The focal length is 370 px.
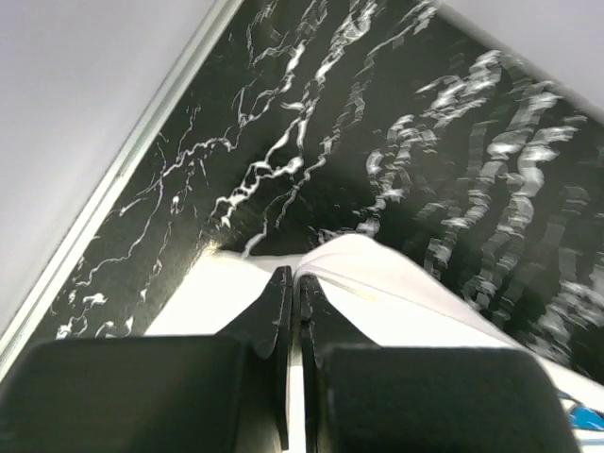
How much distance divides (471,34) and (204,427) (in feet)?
1.623

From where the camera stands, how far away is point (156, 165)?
1.271ft

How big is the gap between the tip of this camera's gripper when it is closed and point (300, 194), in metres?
0.256

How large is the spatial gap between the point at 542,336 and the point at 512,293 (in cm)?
6.2

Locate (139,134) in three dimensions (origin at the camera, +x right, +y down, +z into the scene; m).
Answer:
(-0.174, -0.101, 0.387)

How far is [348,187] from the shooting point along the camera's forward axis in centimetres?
40.3

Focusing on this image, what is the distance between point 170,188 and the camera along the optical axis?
388 mm

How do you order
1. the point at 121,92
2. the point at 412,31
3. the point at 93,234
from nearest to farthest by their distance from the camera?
the point at 121,92
the point at 93,234
the point at 412,31

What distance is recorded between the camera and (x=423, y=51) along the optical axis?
1.345 ft

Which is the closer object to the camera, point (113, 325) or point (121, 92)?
point (121, 92)

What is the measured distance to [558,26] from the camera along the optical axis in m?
0.358

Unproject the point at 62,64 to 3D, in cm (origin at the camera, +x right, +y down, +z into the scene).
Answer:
(-18.1, -12.4, 27.3)

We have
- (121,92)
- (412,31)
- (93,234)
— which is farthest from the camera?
(412,31)

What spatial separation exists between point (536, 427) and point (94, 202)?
427 millimetres

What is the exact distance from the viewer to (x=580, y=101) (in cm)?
42.4

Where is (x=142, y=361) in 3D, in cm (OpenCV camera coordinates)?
(-1.4, 1.2, 3.3)

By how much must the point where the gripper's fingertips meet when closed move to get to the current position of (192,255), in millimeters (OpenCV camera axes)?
(-115, 8, 241)

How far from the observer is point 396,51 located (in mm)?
408

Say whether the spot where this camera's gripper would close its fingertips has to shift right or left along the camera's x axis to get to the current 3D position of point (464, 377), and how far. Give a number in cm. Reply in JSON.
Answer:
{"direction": "right", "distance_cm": 1.6}

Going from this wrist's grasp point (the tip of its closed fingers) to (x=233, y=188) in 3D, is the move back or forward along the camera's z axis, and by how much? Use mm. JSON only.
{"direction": "forward", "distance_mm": 244}

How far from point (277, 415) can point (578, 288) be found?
1.589 feet

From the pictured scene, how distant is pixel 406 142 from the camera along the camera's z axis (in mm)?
408

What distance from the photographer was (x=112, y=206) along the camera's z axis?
1.260 feet

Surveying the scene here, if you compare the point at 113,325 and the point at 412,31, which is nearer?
the point at 113,325

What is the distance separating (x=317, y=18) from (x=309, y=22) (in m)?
0.010

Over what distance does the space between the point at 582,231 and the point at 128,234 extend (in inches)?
20.08
